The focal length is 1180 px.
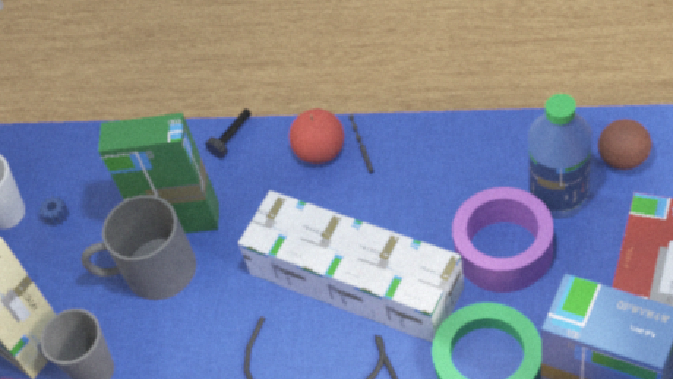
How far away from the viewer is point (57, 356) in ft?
4.144

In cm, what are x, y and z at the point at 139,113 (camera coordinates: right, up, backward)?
(-46.6, 18.1, -277.0)

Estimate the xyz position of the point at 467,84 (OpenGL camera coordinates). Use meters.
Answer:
(0.290, 0.234, -2.673)

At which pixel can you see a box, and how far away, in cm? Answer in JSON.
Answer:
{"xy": [161, 167], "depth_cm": 128.1}

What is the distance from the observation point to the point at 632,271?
1210 mm

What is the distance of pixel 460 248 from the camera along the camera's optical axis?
1.271 metres

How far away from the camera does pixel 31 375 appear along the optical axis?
130.2cm

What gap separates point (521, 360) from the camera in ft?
4.065

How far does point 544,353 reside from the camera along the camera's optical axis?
3.665ft

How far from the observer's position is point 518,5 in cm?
278.2

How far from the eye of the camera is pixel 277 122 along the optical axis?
1.468m
